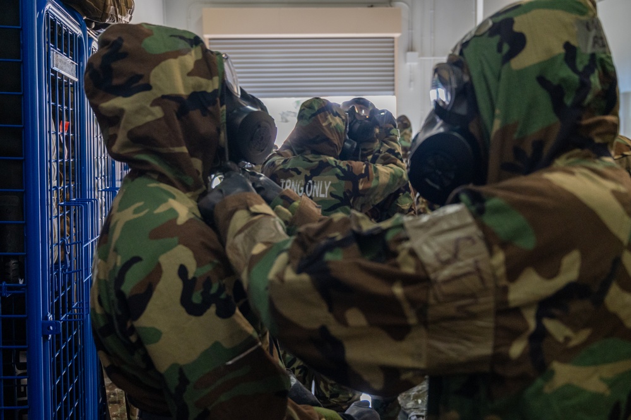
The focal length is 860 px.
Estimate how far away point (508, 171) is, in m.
1.453
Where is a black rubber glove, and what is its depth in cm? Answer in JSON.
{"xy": [222, 192], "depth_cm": 159.9}
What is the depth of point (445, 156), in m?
1.495
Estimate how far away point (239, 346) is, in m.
1.542
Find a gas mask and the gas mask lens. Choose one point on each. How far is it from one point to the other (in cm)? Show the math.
Gas mask: pixel (446, 139), depth ≈ 148.7 cm
Gas mask lens: pixel (445, 84), depth ≈ 152.8 cm
Gap across the image ≈ 9.9 cm
Depth gap = 152.8 − 148.7 = 4.1 cm
Distance = √(gap across the image² + depth gap²) = √(9.9² + 4.1²) = 10.7 cm
